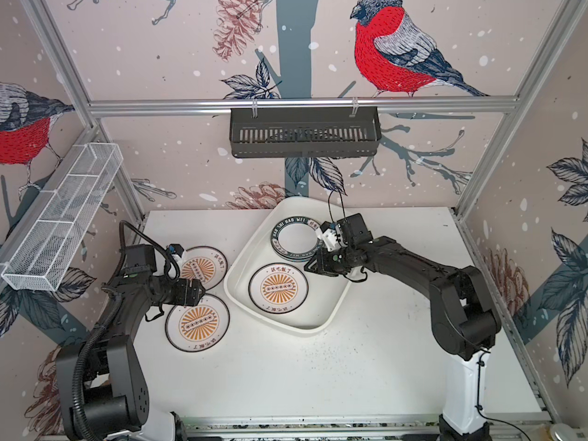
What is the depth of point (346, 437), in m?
0.784
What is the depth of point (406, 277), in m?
0.645
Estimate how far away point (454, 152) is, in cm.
109.1
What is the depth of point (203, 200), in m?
1.238
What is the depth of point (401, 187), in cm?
120.3
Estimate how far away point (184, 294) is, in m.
0.807
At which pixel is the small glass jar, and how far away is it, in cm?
(556, 439), 67.3 cm
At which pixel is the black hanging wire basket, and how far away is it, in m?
(274, 135), 1.069 m
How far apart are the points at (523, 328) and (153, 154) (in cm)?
123.0
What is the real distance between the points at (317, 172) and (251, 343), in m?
0.605
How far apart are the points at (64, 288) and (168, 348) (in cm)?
30.9
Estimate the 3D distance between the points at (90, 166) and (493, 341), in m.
1.021
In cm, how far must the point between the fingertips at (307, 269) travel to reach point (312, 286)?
8.1
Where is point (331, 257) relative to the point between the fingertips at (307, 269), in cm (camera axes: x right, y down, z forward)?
5.6, -3.8, -9.3
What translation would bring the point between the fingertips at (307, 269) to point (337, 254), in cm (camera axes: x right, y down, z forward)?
7.1, -4.6, -10.4
